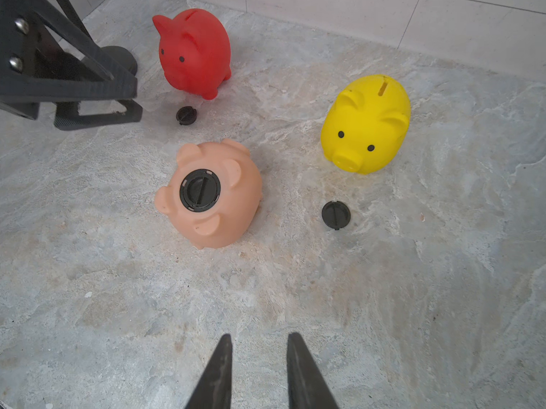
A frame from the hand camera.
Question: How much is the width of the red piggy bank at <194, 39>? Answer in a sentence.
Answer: A grasp on the red piggy bank at <194, 39> requires a jaw opening of about 11 centimetres.

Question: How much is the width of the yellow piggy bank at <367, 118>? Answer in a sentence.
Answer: A grasp on the yellow piggy bank at <367, 118> requires a jaw opening of about 9 centimetres.

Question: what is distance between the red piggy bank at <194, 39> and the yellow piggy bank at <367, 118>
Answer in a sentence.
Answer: The vector from the red piggy bank at <194, 39> to the yellow piggy bank at <367, 118> has a length of 26 centimetres.

